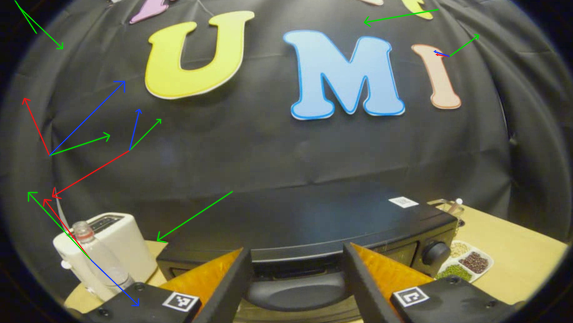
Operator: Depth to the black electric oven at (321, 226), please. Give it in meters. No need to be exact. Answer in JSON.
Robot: {"result_m": 0.22}
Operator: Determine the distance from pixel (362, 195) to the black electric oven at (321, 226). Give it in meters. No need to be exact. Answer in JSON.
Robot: {"result_m": 0.13}
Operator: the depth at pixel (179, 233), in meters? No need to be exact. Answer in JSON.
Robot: {"result_m": 0.22}
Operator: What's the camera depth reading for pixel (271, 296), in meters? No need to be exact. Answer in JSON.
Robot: {"result_m": 0.12}
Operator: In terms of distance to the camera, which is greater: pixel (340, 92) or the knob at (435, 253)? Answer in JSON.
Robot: {"result": "pixel (340, 92)"}
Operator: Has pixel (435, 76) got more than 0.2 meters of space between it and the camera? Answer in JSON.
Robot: {"result": true}
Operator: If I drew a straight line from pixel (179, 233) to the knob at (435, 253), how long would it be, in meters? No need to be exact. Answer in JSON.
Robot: {"result_m": 0.32}
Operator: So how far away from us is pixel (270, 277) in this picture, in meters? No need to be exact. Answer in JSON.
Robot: {"result_m": 0.16}
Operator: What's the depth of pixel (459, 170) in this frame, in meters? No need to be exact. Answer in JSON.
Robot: {"result_m": 0.58}
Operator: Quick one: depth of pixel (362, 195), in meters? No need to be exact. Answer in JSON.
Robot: {"result_m": 0.31}
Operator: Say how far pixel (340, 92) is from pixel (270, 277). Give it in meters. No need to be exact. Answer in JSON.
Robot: {"result_m": 0.52}
